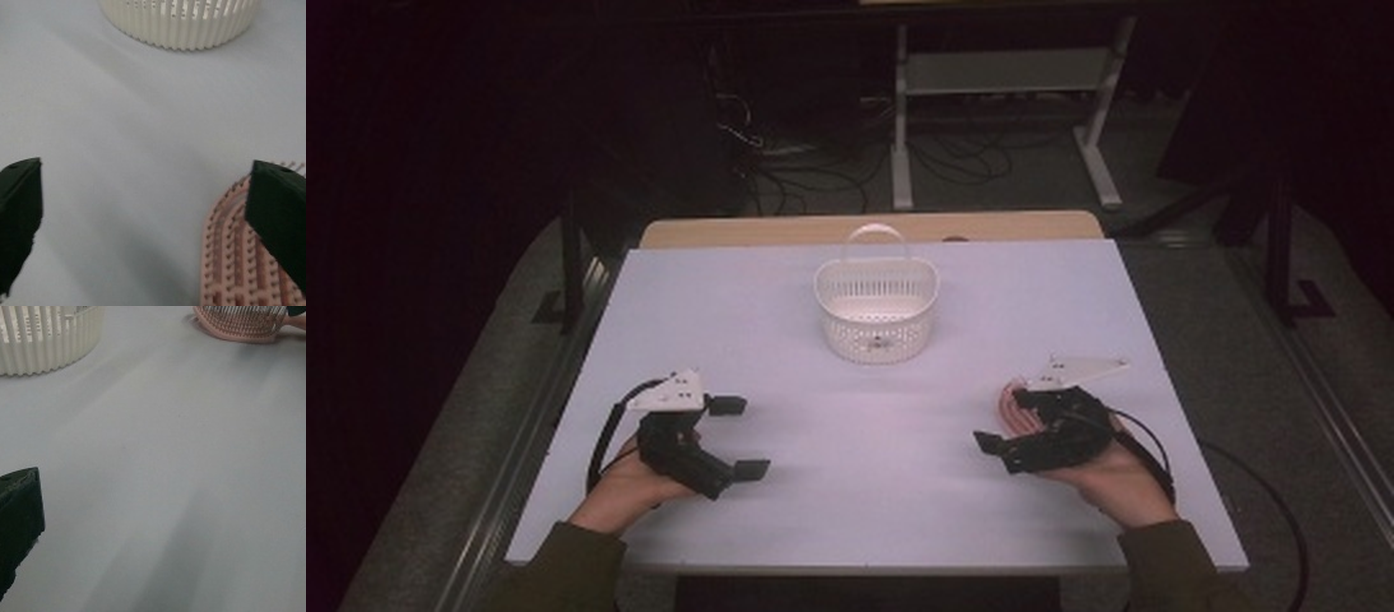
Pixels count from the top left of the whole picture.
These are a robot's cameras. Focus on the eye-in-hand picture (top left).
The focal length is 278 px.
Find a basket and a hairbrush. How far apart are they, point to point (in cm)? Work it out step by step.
Basket: pixel (179, 20), depth ≈ 20.6 cm
Hairbrush: pixel (231, 255), depth ≈ 13.7 cm
Gap in the image plane ≈ 15.0 cm
Depth gap = 20.6 - 13.7 = 6.9 cm
Total distance = √(gap in the image plane² + depth gap²) = √(15.0² + 6.9²) = 16.5 cm
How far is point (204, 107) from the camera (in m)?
0.198
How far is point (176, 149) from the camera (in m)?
0.182
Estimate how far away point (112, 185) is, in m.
0.172
